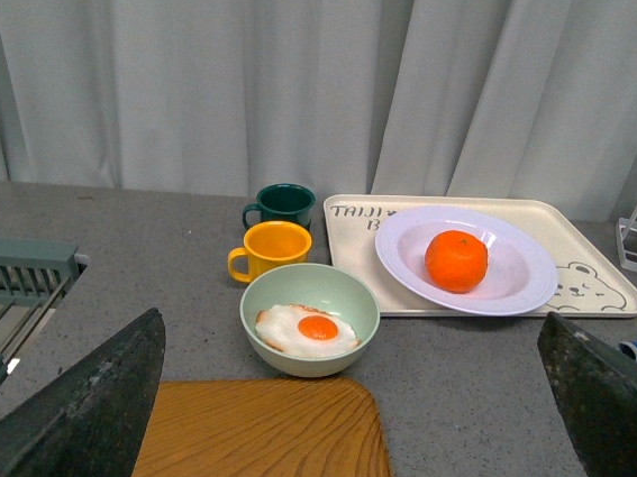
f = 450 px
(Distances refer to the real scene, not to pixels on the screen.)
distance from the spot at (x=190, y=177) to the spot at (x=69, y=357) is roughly 35.4cm
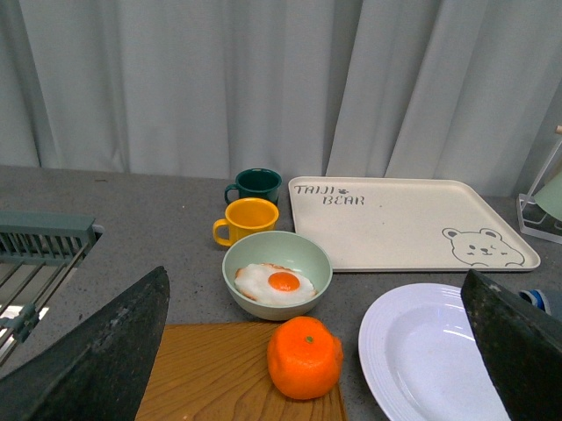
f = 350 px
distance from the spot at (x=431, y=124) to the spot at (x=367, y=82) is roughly 15.0cm
